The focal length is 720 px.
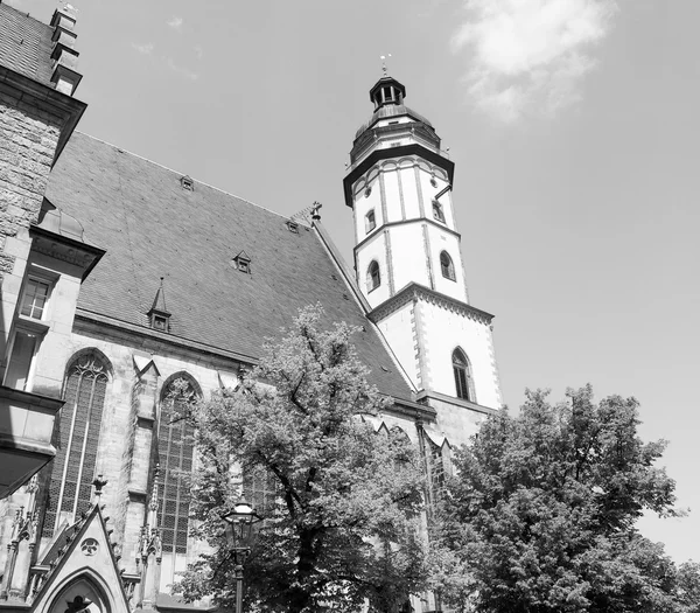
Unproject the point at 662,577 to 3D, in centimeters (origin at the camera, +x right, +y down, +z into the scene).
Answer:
(714, 619, 1647)

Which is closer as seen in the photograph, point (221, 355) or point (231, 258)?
point (221, 355)

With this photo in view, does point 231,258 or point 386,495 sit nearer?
point 386,495

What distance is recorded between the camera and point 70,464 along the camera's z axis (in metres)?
16.0

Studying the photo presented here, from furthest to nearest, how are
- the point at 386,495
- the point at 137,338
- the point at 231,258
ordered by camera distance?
the point at 231,258, the point at 137,338, the point at 386,495

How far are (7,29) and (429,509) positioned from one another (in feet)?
51.8

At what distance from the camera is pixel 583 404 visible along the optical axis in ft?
58.4

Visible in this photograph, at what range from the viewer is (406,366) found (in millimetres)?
27141

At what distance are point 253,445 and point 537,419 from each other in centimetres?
859

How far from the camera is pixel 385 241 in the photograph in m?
30.4

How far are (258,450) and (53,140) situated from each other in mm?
6105

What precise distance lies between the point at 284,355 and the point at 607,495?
8870mm

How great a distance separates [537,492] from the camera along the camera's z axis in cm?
1680

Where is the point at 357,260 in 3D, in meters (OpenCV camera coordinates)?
(0.34, -2.03, 32.19)

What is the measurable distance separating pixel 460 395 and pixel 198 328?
36.0ft

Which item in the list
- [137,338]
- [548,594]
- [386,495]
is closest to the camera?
[386,495]

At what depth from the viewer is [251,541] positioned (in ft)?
39.5

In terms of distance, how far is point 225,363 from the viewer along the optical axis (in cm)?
1981

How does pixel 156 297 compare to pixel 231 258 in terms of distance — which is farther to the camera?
pixel 231 258

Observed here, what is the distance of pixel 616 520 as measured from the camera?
56.2ft

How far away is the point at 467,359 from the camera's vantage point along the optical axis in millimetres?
28219

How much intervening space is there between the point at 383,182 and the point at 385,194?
0.67 metres

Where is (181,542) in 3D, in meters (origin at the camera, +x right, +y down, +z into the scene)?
(-3.97, 5.54, 16.94)
